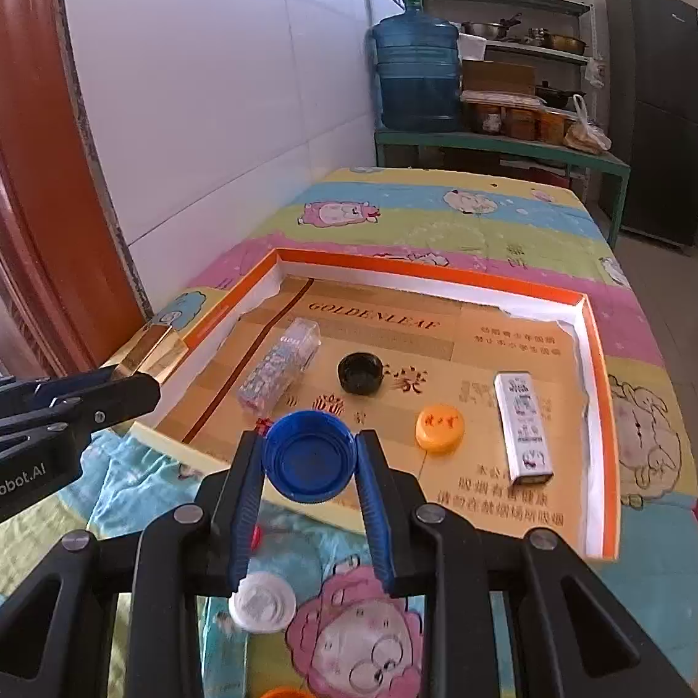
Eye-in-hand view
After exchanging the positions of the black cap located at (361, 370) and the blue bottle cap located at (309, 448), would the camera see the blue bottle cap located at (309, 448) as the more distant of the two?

yes

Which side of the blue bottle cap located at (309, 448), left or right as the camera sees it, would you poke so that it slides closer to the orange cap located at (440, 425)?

left

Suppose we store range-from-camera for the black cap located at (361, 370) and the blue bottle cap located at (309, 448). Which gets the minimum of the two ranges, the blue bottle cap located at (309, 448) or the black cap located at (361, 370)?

the blue bottle cap

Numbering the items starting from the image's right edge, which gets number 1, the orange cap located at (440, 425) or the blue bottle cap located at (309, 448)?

the orange cap

